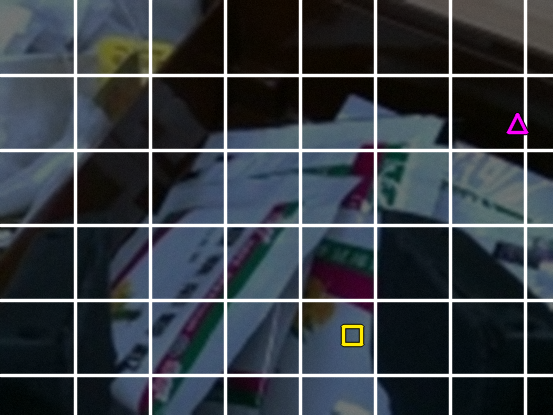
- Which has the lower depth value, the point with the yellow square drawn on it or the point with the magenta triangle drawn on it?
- The point with the yellow square drawn on it is nearer.
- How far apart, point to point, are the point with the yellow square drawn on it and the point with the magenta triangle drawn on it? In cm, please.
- It's about 7.4 cm.
